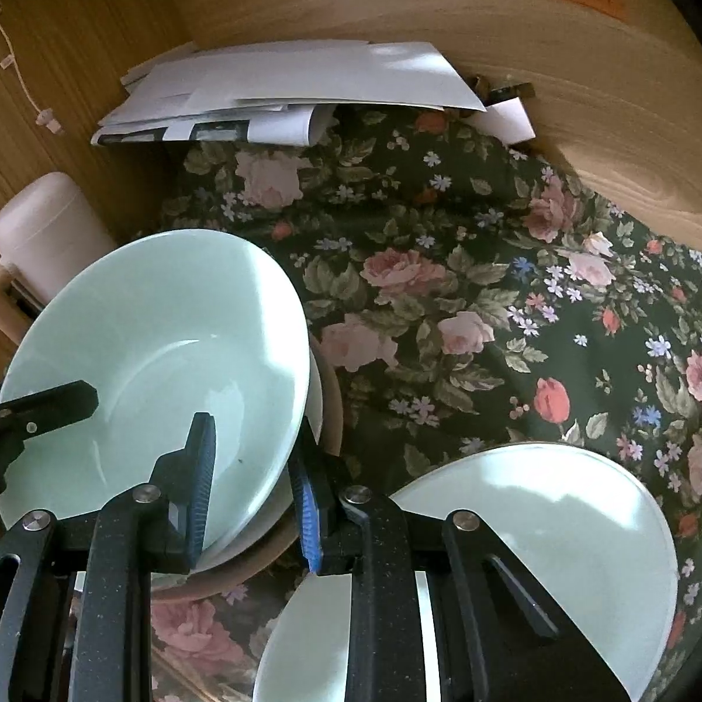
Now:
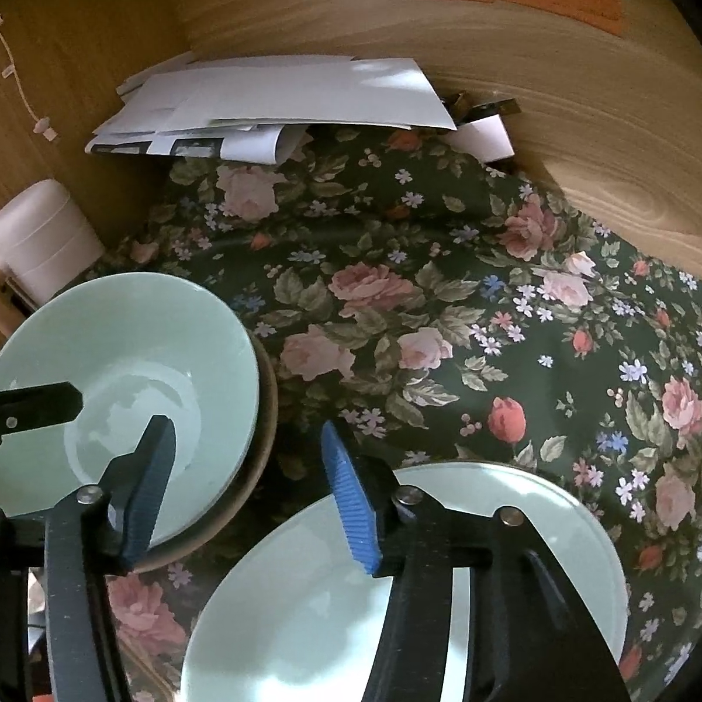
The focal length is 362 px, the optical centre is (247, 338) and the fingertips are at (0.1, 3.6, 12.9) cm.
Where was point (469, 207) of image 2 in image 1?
[495, 189]
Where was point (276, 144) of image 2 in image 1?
[309, 124]
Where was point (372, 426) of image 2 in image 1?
[424, 415]
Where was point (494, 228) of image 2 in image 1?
[518, 211]
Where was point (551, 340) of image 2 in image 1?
[582, 320]
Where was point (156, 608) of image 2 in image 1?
[209, 628]
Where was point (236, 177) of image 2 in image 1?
[257, 163]
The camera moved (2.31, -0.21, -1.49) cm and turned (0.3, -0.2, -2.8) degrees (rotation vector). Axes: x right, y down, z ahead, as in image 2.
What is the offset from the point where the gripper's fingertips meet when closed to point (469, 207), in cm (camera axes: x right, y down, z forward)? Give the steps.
Match in image 1: (495, 189)
Lens distortion: too large to triangulate
Depth ~ 21.4 cm
Right of the camera ~ 16.2 cm
Down from the camera ~ -9.5 cm
Offset = (right, down, depth) - fingertips = (16.2, -9.5, 21.4) - (0.1, 3.6, 12.9) = (16.1, -13.1, 8.5) cm
Would closing now pinch that exact spot? no
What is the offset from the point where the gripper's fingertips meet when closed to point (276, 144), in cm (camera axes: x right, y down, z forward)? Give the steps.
Match in image 1: (309, 124)
Lens distortion: too large to triangulate
Depth ~ 19.1 cm
Right of the camera ~ 1.8 cm
Down from the camera ~ -11.4 cm
Offset = (right, down, depth) - fingertips = (1.8, -11.4, 19.1) - (0.1, 3.6, 12.9) = (1.7, -15.0, 6.2) cm
Would closing now pinch that exact spot? no
